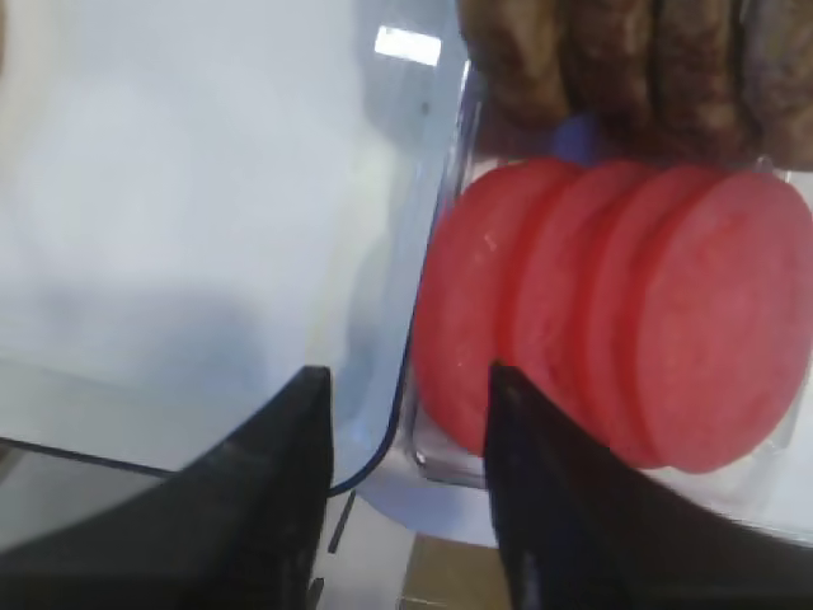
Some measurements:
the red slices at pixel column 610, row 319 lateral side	Right
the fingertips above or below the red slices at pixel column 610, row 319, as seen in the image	Below
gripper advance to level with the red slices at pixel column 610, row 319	0.035 metres
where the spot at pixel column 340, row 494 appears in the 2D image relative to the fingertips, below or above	Below
